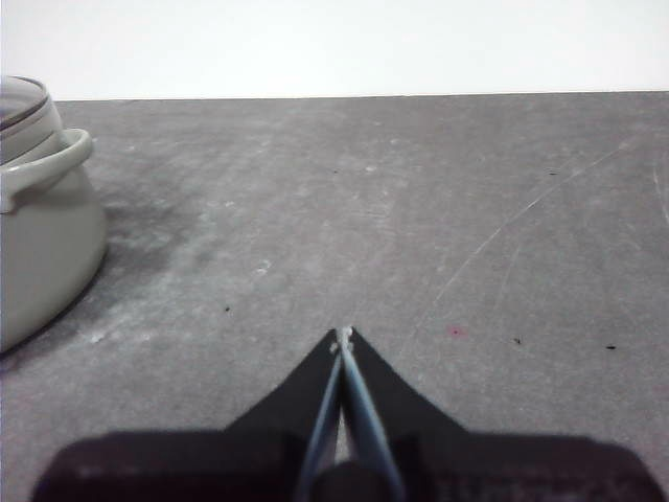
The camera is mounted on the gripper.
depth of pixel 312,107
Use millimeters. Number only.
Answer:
724
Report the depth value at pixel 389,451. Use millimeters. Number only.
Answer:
73
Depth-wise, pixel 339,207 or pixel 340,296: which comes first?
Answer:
pixel 340,296
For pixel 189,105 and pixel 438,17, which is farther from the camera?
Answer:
pixel 189,105
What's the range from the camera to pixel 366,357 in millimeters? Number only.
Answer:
108
